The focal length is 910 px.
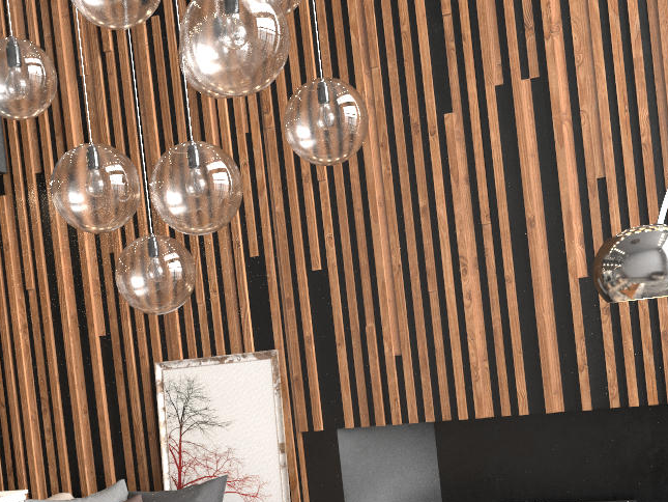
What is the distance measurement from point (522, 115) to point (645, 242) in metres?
1.92

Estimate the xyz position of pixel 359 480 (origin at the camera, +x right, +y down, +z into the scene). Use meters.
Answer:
(0.14, 1.22, 4.73)

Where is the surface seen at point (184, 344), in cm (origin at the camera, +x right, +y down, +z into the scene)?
(-82, 52, 496)

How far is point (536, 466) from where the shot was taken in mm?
4842

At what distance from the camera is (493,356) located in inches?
177

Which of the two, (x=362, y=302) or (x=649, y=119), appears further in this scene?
(x=362, y=302)

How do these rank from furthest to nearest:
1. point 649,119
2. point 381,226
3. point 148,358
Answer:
point 148,358, point 381,226, point 649,119

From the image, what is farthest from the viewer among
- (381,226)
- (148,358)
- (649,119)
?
(148,358)

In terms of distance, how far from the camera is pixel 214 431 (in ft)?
15.7

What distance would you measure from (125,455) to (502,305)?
2.25 m

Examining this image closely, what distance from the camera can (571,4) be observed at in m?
4.51

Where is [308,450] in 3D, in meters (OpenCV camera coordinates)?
(-0.14, 1.06, 4.74)

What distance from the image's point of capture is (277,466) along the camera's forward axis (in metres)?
4.67

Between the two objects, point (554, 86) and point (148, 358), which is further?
point (148, 358)

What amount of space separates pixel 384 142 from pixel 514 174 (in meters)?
0.67

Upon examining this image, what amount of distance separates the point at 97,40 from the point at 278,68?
11.5 ft

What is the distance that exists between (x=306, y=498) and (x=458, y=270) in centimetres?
144

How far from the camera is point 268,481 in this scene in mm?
4673

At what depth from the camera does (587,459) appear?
188 inches

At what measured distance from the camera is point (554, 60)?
4.49 meters

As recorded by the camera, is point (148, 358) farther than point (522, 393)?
Yes

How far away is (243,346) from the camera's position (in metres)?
4.86

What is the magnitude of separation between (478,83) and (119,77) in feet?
6.52
